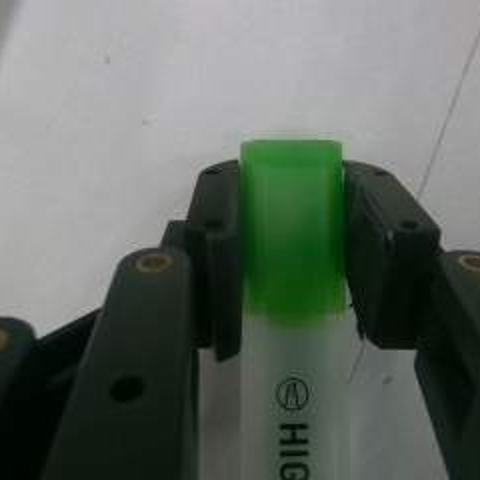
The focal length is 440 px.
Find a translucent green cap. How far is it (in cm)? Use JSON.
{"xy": [293, 195], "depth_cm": 9.0}
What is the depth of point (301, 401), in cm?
9.3
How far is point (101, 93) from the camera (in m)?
0.112
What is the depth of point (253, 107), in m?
0.111
